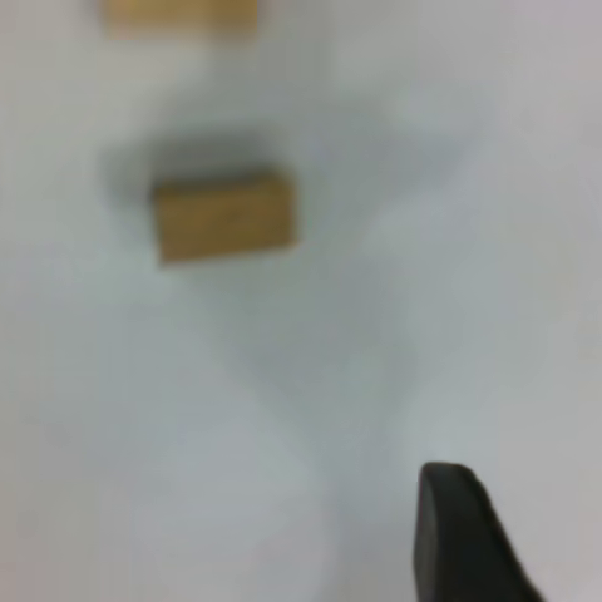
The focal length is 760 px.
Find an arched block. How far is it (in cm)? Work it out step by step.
Position in the image: (222, 217)
Edge pixels: (159, 224), (294, 207)
Span in pixels = √((294 − 159)² + (224 − 207)²) = 136 px
Physical span ≈ 6.0 cm
Depth = focal length × physical span ÷ span in pixels = 760 × 6.0 ÷ 136 = 33.5 cm
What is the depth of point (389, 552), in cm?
44.2
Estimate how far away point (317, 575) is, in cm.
43.9
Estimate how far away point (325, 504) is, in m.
0.425
